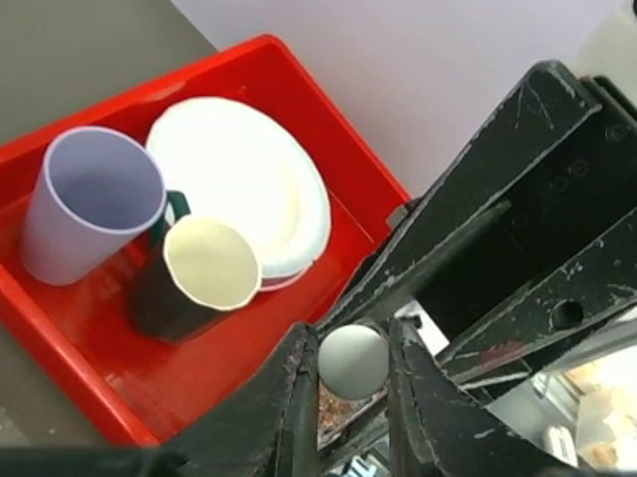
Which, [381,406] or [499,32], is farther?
[499,32]

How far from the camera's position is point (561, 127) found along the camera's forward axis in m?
0.176

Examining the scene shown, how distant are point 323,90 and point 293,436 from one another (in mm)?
750

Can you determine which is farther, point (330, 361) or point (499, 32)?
point (499, 32)

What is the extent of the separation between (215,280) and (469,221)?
0.379 m

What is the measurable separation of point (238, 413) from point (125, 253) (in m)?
0.531

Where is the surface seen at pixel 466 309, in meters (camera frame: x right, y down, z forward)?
(0.051, 0.025, 0.220)

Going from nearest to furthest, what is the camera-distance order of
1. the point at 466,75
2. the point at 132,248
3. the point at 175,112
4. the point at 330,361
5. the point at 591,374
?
the point at 330,361, the point at 132,248, the point at 175,112, the point at 466,75, the point at 591,374

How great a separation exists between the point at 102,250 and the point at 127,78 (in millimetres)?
281

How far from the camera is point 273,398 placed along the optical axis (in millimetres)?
98

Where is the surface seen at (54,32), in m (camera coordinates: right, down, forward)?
(-0.268, -0.209, 0.675)

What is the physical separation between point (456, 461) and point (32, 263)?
515 mm

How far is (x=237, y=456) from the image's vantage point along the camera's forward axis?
0.251ft

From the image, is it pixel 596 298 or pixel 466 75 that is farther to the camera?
pixel 466 75

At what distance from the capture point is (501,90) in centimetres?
70.3

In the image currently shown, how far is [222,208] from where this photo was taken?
663 millimetres

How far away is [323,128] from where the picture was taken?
76.4 cm

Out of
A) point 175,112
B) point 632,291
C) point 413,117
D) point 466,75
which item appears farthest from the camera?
point 413,117

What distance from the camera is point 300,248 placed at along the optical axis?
66.9 centimetres

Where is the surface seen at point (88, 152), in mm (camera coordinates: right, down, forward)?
(-172, -65, 498)

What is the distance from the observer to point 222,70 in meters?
0.703

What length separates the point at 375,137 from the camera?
807mm

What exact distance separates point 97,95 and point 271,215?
0.701 ft
